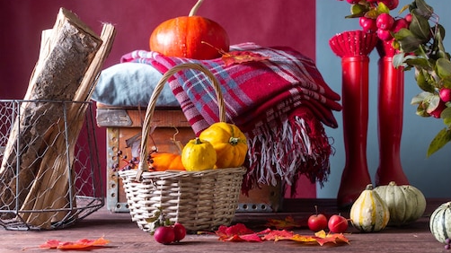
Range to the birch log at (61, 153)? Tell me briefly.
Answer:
Approximately 1.50 m.
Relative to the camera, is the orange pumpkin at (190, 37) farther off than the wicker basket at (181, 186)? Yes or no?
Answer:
Yes.
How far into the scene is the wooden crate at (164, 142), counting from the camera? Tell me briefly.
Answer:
Roughly 1.66 m from the viewpoint.
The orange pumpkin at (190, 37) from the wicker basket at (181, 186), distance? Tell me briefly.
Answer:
About 0.42 m apart.
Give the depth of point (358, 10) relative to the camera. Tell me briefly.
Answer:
It's 1.58 m away.
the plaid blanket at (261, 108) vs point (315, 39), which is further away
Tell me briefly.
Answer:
My answer is point (315, 39).
